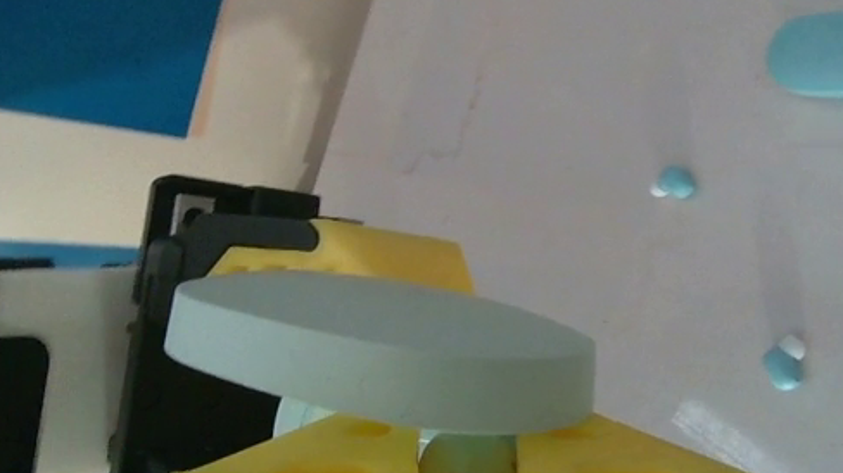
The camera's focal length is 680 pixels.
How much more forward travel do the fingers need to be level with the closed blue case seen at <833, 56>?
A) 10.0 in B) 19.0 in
A
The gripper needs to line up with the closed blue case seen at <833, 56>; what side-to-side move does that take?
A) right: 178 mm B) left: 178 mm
A
